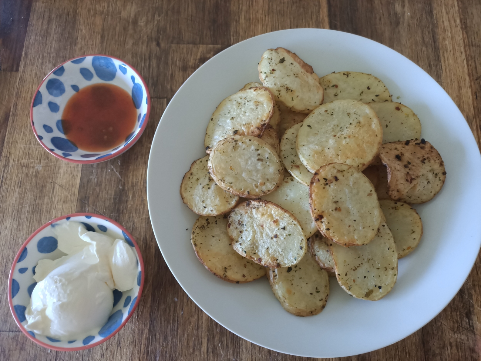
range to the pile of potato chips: 11 inches
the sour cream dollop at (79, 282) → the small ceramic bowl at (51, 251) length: 2 inches
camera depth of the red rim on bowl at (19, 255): 13 inches
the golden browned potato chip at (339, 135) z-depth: 12 inches
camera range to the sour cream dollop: 12 inches
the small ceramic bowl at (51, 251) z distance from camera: 13 inches
